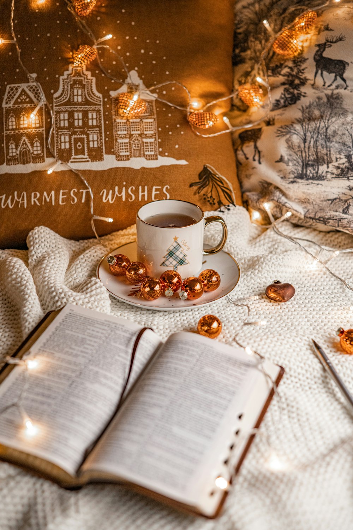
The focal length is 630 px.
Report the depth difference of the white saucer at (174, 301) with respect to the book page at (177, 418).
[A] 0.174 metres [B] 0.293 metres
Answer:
A
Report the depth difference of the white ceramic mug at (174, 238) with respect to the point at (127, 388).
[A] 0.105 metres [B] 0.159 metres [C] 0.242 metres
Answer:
A
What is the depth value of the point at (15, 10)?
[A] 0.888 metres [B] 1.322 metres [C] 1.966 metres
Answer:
A
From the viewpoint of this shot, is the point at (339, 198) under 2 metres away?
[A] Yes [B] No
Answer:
A
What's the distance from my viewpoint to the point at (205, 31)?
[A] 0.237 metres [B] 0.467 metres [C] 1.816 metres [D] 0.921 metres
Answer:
D
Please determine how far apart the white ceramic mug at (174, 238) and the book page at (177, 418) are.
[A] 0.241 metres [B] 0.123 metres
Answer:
A
